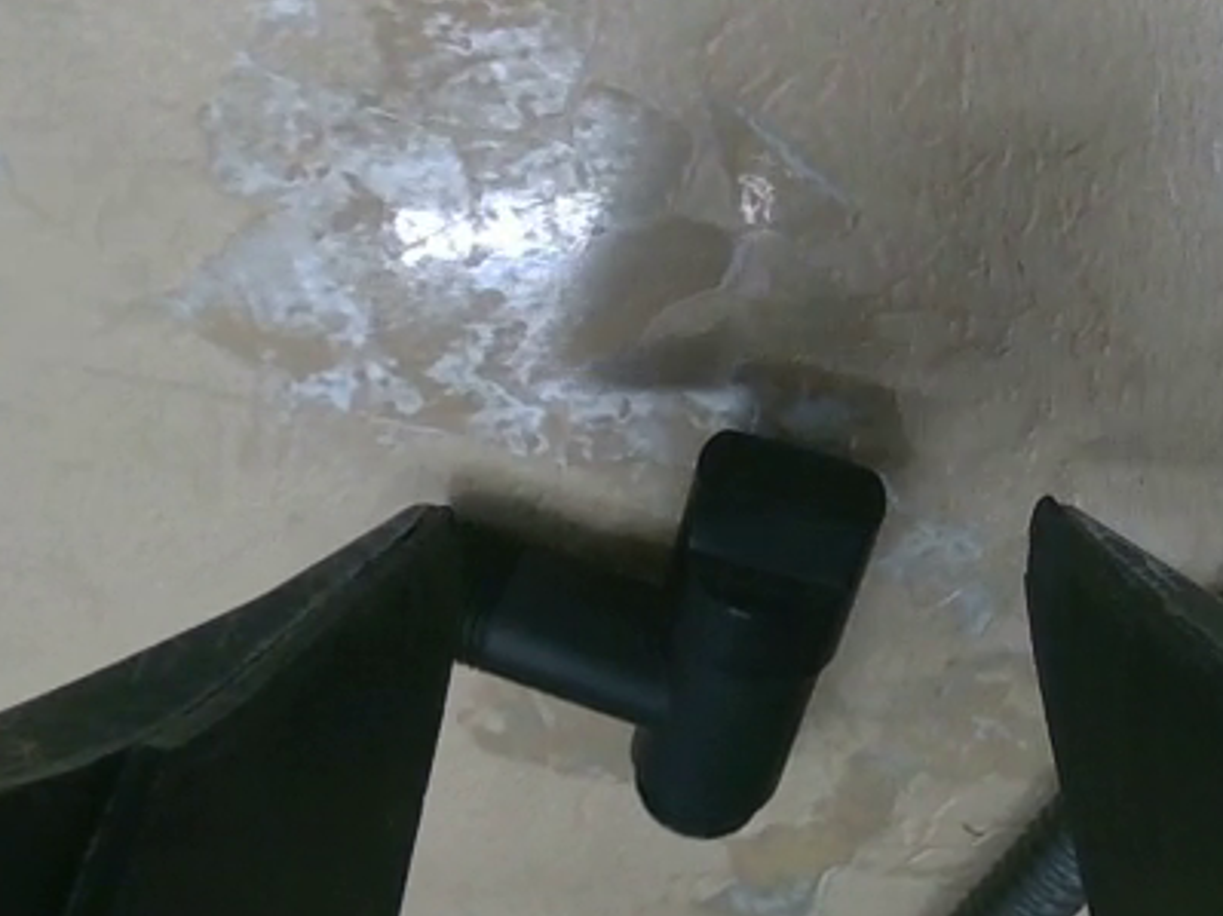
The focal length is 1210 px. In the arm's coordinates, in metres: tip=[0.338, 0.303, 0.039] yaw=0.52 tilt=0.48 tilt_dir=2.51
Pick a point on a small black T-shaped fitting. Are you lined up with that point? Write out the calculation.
Small black T-shaped fitting: at (734, 611)
Spot straight below the gripper: (740, 532)
Gap right in the image ≈ 0.000 m
Gap up in the image ≈ -0.010 m
Image right, in the arm's axes = (cos(yaw), sin(yaw)) = (cos(0.52), sin(0.52)) = (0.868, 0.497)
Image up, in the arm's axes = (-sin(yaw), cos(yaw)) = (-0.497, 0.868)
Move = gap right · image right + gap up · image up = 0.000 · (0.868, 0.497) + (-0.010) · (-0.497, 0.868) = (0.005, -0.009) m
New position = tip + move = (0.338, 0.303) + (0.005, -0.009) = (0.343, 0.294) m
Length of the move = √(0.005² + (-0.009)²) = 0.010 m
Lined up (within 0.02 m)? 0.010 < 0.02, so yes
